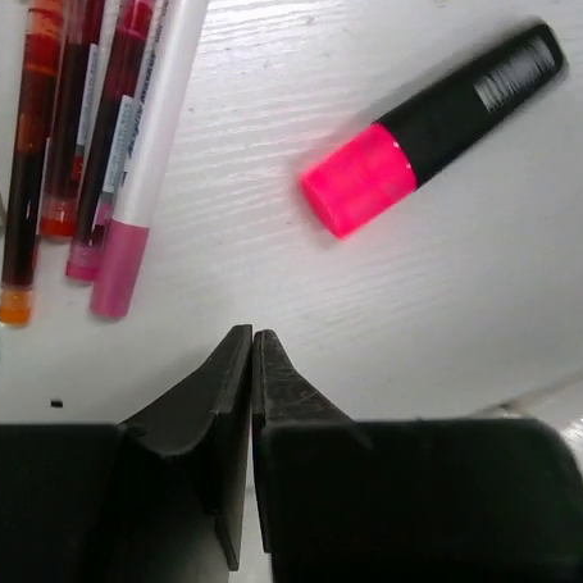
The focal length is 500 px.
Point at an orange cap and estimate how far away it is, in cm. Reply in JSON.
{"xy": [16, 301], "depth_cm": 15.9}
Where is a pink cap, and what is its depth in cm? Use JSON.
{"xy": [368, 176], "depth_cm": 16.7}
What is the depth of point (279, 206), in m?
0.177
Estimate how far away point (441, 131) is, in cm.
17.0
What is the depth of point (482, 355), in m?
0.206
